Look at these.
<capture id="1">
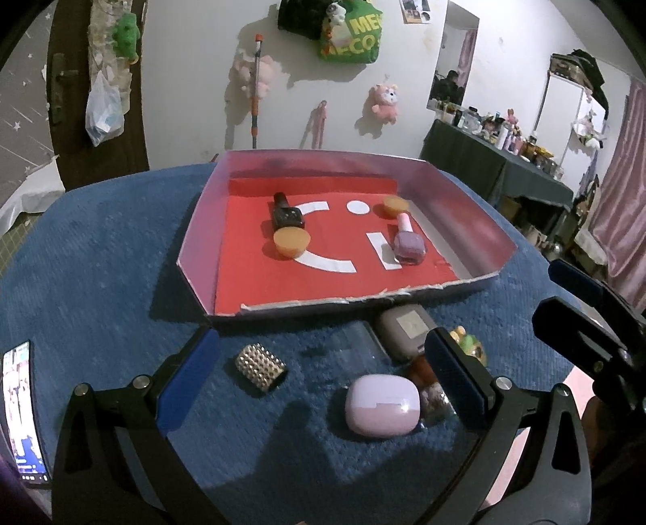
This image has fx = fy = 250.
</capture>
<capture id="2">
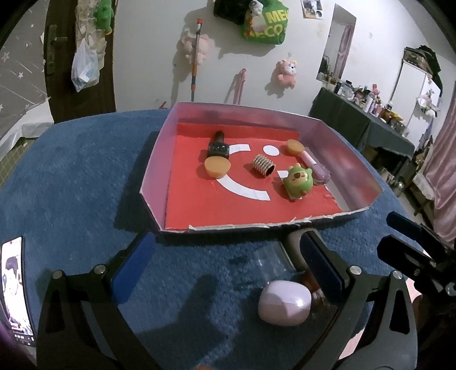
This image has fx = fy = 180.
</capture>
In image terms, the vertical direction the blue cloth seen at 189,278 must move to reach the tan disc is up.
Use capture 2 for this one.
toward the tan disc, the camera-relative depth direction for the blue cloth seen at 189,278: farther
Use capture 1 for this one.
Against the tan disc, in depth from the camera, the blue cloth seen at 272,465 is closer.
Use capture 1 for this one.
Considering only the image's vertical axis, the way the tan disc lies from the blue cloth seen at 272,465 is up.
